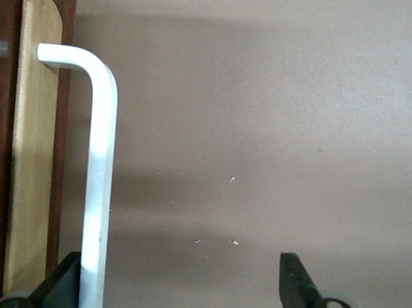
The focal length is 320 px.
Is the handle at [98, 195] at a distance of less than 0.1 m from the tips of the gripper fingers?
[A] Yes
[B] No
A
